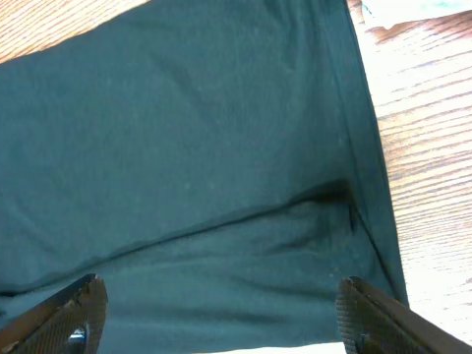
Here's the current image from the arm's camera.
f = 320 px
Query: gripper has to go left to reach the cloth at <151, 157>?
Result: yes
Query: How far must I push the gripper forward so the fingertips line up with the cloth at <151, 157>? In centimeters, please. Use a full sentence.
Result: Projected onto the approach axis, the distance from the fingertips to the cloth at <151, 157> comes to 20.8 centimeters.
